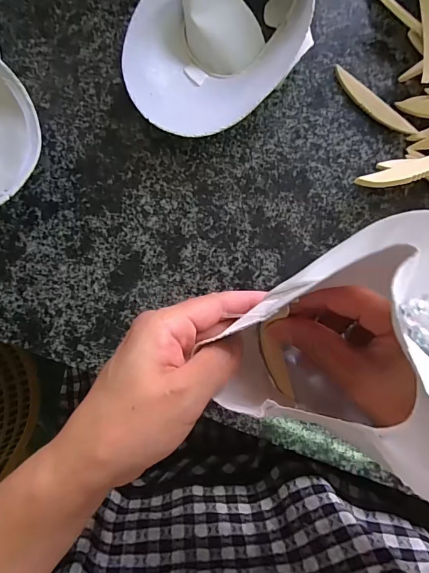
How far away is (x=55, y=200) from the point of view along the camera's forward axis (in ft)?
1.008

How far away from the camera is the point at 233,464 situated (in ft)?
1.168

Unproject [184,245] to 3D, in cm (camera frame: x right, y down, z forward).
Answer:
(-2.4, -3.3, 31.1)

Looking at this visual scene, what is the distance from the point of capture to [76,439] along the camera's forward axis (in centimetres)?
19.5

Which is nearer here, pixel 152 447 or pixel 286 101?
pixel 152 447

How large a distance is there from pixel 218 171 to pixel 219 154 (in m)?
0.014

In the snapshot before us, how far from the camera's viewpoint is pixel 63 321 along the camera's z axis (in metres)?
0.306

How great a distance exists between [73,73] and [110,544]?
36.3cm

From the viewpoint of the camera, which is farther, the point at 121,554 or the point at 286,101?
the point at 286,101

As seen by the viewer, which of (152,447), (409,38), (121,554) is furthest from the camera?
(409,38)

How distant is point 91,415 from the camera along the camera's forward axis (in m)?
0.195

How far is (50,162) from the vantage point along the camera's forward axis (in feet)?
1.009

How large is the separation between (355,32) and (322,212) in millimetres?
149

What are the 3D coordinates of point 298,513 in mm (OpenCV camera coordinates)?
(60, 163, 300)

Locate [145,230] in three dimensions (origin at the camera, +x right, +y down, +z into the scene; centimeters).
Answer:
(-5.6, -4.5, 31.0)

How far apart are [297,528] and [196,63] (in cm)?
35.2

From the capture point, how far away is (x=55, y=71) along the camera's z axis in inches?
12.16

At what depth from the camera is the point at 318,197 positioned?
0.315 m

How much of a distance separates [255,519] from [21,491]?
0.187 m

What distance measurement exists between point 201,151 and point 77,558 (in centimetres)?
30.3

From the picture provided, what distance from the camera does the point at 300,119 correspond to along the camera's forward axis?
0.315m

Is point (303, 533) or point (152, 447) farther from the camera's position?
point (303, 533)

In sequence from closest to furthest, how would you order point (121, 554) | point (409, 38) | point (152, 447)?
point (152, 447), point (121, 554), point (409, 38)
